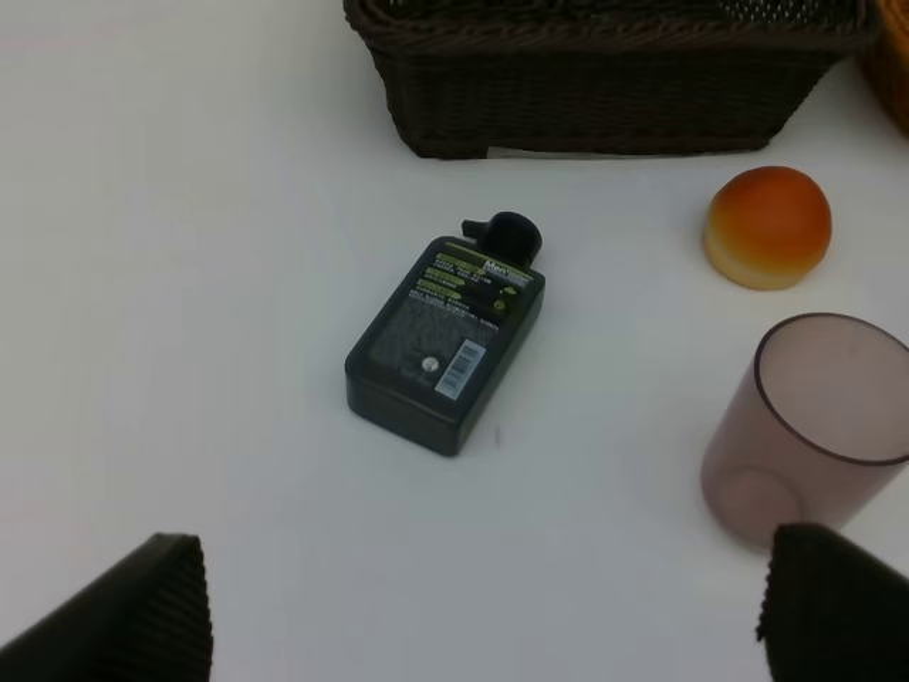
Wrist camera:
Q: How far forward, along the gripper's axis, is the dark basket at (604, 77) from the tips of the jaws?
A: 0.394 m
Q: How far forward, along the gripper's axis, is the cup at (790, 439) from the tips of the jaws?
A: 0.176 m
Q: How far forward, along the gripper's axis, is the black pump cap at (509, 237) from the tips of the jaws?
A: 0.343 m
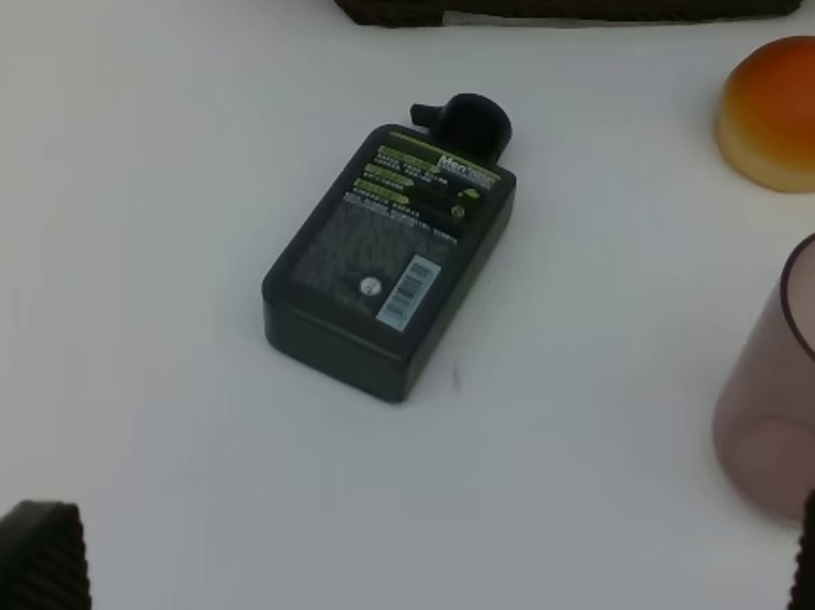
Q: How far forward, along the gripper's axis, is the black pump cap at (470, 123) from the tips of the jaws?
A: 0.344 m
